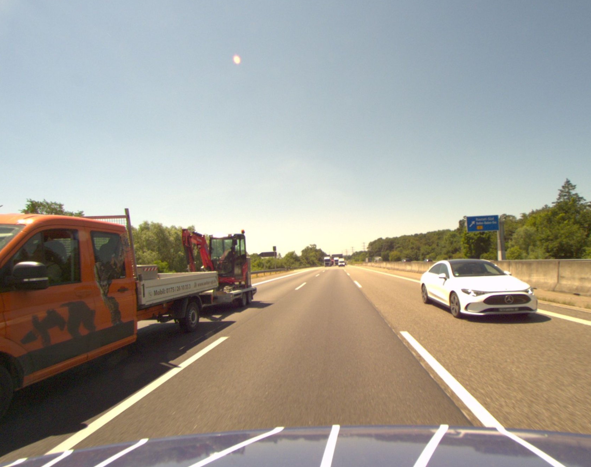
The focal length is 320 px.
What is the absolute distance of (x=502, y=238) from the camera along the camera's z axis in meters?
52.1

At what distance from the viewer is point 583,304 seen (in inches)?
336

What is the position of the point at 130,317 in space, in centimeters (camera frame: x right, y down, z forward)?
(-261, 138, 549)

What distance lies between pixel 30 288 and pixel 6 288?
0.20 meters

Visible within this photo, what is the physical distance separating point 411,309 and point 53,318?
29.2ft

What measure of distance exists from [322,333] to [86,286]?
14.6 ft

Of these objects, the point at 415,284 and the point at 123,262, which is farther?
the point at 415,284

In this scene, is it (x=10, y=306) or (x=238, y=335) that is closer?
(x=10, y=306)

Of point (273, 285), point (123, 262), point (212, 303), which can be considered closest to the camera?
point (123, 262)

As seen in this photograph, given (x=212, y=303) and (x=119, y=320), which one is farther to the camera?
(x=212, y=303)

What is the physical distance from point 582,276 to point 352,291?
9620mm

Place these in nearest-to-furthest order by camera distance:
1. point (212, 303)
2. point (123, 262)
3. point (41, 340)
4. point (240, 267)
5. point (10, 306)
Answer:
1. point (10, 306)
2. point (41, 340)
3. point (123, 262)
4. point (212, 303)
5. point (240, 267)

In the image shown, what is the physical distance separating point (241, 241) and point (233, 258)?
37.9 inches

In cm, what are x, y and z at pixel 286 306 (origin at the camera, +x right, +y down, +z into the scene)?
(-24, 274, 1186)

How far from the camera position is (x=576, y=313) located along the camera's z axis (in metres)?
7.56

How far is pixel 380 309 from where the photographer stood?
10.1 meters

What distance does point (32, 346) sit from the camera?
12.6 feet

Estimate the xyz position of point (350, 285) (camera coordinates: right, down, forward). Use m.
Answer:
(3.70, 3.39, 20.11)

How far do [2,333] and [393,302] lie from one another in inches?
414

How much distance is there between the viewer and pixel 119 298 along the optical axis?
5295mm

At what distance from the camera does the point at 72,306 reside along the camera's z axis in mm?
4429

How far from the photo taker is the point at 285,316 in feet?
32.2

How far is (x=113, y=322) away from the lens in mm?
5104
